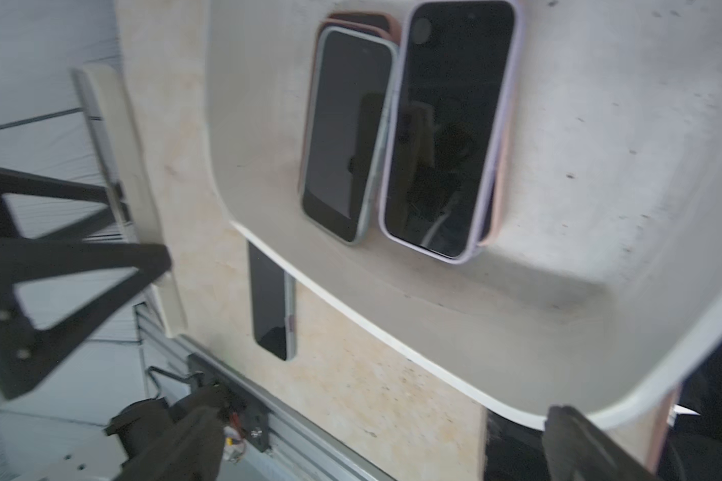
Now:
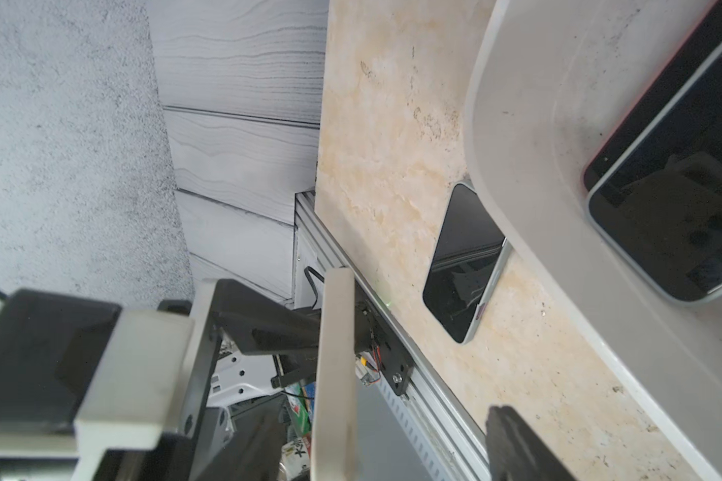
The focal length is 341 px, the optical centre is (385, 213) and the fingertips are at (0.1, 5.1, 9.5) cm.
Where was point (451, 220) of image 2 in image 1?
[253, 261]
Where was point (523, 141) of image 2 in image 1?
[259, 181]
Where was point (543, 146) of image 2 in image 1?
[271, 180]
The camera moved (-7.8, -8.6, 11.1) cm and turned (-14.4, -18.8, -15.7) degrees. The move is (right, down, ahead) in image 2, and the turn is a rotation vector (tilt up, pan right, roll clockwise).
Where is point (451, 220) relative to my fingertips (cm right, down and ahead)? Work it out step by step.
In image 1: (253, 261)
Lens distortion: small
With the camera's turn undone = (253, 261) rotated by (14.4, 18.8, 15.7) degrees = (374, 154)
Shift in x = 374 - 451 = -77 px
Pixels from centre = 374 - 385 = -11 px
Depth = (focal length × move right - pixels from centre × move ahead) / shift = (341 × (-7.8) - (-11) × 11.1) / (-77) = (-2659.8 - (-122.1)) / (-77) = -2537.7 / (-77) = 33.0 cm
Right of the camera = (x - centre x) × depth / focal length = (451 - 385) × 33.0 / 341 = 6.4 cm
Down from the camera = (y - centre y) × depth / focal length = (220 - 213) × 33.0 / 341 = 0.7 cm
Offset = (right, down, depth) - fingertips = (6.4, 0.7, 33.0) - (0.1, 5.1, 9.5) = (6.3, -4.4, 23.5) cm
Between the fingers? no
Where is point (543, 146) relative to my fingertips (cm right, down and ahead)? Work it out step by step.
In image 1: (271, 180)
Lens distortion: small
With the camera's turn undone = (271, 180) rotated by (14.4, 18.8, 15.7) degrees = (408, 78)
Shift in x = 408 - 543 = -135 px
Pixels from centre = 408 - 385 = 23 px
Depth = (focal length × move right - pixels from centre × move ahead) / shift = (341 × (-7.8) - 23 × 11.1) / (-135) = (-2659.8 - 255.3) / (-135) = -2915.1 / (-135) = 21.6 cm
Right of the camera ≈ 10.0 cm
Down from the camera ≈ -4.0 cm
Offset = (right, down, depth) - fingertips = (10.0, -4.0, 21.6) - (0.1, 5.1, 9.5) = (9.9, -9.1, 12.1) cm
Between the fingers? no
